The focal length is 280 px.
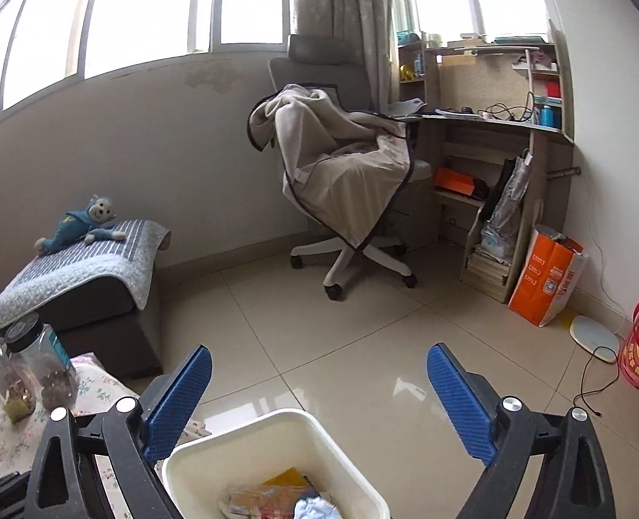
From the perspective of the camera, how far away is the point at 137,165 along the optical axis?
94.5 cm

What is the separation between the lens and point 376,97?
46.36 inches

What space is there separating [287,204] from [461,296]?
0.933 meters

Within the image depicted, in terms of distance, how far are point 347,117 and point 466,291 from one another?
2.754ft

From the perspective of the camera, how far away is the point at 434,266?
1.243 metres

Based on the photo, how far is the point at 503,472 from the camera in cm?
3.8

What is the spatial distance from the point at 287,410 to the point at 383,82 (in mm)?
1396

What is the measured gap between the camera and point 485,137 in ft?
3.551

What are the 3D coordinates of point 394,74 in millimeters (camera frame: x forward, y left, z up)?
(1312, -434, 1089)

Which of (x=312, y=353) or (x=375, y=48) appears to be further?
(x=375, y=48)

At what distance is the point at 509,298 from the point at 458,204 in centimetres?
53.1

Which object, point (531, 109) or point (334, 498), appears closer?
point (334, 498)

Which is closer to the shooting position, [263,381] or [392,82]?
[263,381]

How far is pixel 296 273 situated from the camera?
1235mm

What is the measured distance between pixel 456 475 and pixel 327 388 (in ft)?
1.312

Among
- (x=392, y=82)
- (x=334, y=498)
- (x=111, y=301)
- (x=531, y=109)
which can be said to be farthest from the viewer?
(x=392, y=82)

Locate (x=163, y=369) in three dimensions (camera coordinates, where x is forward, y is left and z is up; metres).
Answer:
(0.705, 0.484, -0.334)

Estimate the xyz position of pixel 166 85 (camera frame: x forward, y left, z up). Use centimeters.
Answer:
(87.7, 65.4, 75.7)

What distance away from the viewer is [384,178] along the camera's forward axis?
802mm

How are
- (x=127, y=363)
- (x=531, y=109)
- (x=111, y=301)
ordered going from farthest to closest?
(x=531, y=109) → (x=127, y=363) → (x=111, y=301)

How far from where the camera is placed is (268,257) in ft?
4.606

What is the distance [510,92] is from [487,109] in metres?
0.170

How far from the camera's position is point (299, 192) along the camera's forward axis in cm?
80.4
